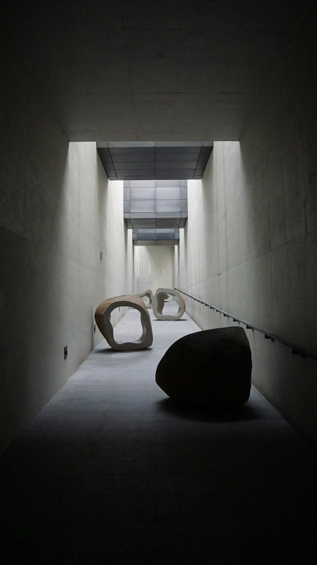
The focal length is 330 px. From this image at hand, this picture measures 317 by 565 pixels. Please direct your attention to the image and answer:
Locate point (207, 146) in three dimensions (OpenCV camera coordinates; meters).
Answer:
(1.11, -3.07, 7.36)

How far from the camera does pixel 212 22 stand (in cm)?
266

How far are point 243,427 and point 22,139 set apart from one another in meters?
3.29

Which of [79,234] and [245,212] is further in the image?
[79,234]

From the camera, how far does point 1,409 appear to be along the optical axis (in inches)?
101

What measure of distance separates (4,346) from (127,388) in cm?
205

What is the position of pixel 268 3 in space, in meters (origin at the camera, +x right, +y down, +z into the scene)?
(0.82, -2.10, 2.45)

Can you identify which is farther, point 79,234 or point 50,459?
point 79,234

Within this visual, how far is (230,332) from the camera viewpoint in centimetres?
356

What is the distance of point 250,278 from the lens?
4320 mm

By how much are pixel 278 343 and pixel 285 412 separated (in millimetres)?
670

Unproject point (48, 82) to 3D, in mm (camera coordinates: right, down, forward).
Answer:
(-1130, -2061, 3359)

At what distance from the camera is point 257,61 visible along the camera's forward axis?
311 centimetres

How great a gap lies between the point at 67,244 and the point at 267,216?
2712 mm

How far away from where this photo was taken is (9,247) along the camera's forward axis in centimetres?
268

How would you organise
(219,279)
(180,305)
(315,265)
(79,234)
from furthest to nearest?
(180,305), (219,279), (79,234), (315,265)

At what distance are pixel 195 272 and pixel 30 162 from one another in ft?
28.9

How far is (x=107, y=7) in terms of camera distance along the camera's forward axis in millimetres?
2496

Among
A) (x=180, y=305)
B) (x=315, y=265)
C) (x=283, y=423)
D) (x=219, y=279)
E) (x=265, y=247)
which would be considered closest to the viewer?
(x=315, y=265)

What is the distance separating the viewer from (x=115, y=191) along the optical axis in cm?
1081

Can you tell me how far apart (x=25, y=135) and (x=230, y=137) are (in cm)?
295

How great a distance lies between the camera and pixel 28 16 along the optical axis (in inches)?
99.7

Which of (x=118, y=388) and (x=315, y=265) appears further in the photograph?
(x=118, y=388)
